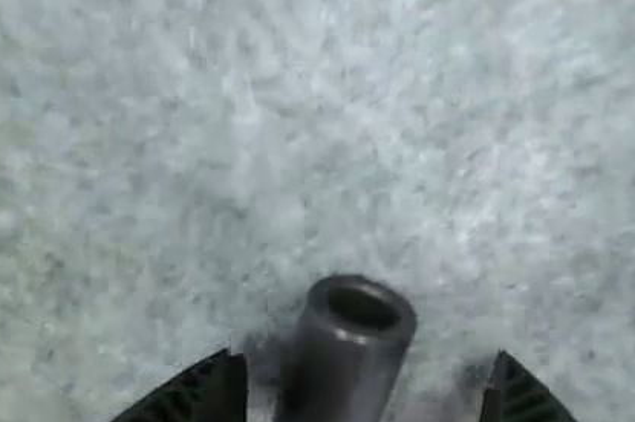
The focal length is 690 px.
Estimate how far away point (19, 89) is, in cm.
9.7
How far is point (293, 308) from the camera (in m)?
0.115
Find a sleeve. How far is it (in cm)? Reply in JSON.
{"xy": [338, 381], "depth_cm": 10.2}
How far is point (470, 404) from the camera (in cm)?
12.5
